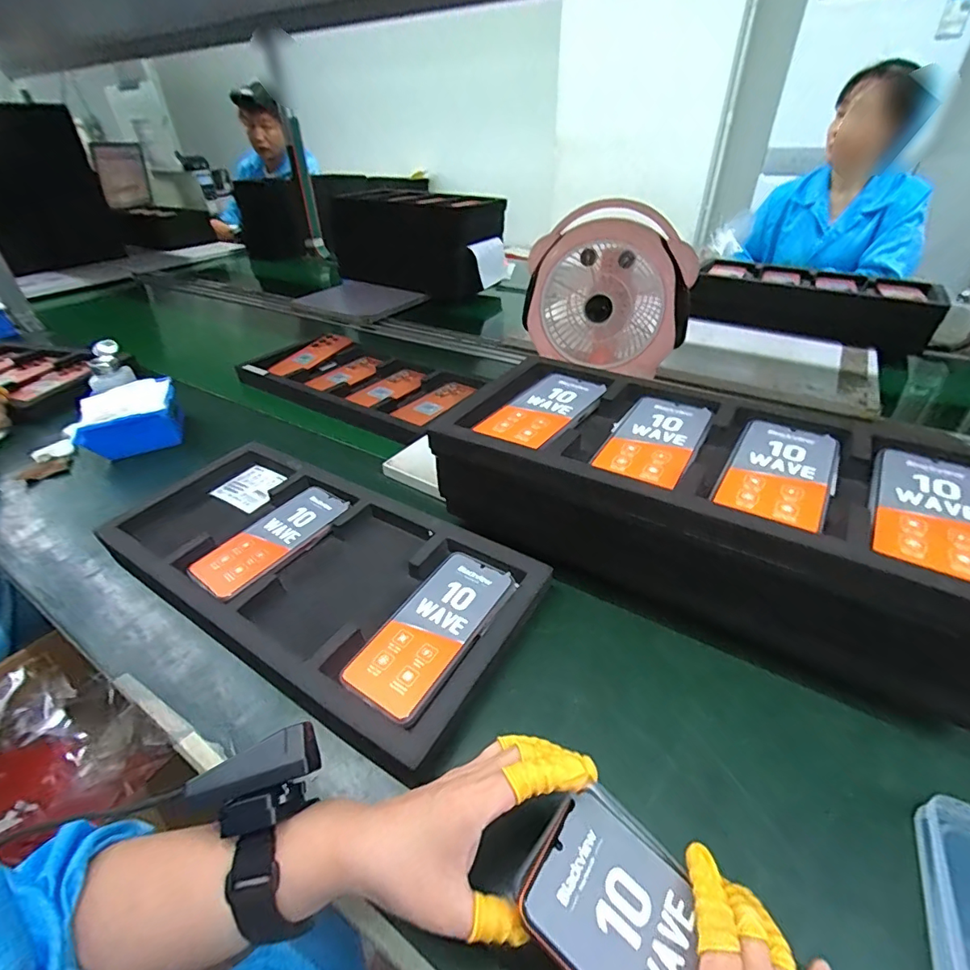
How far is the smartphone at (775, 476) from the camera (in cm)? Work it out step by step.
Opposite edges: (730, 457), (835, 488)
Actual size parallel to the image plane ≈ 9.7 cm
Size in pixels = √((835 − 730)² + (488 − 457)²) = 109 px
Focal length ≈ 480 px
Depth = focal length × actual size ÷ size in pixels = 480 × 9.7 ÷ 109 = 42.7 cm
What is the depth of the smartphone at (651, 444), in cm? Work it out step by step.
Opposite edges: (591, 463), (711, 412)
Actual size parallel to the image plane ≈ 12.8 cm
Size in pixels = √((711 − 591)² + (463 − 412)²) = 130 px
Depth = focal length × actual size ÷ size in pixels = 480 × 12.8 ÷ 130 = 47.3 cm
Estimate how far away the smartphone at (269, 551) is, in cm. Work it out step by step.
Opposite edges: (202, 587), (338, 497)
Actual size parallel to the image plane ≈ 18.8 cm
Size in pixels = √((338 − 202)² + (587 − 497)²) = 163 px
Depth = focal length × actual size ÷ size in pixels = 480 × 18.8 ÷ 163 = 55.4 cm
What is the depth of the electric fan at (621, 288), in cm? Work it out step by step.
Opposite edges: (610, 198), (610, 372)
Actual size parallel to the image plane ≈ 27.7 cm
Size in pixels = 372 − 198 = 174 px
Depth = focal length × actual size ÷ size in pixels = 480 × 27.7 ÷ 174 = 76.4 cm
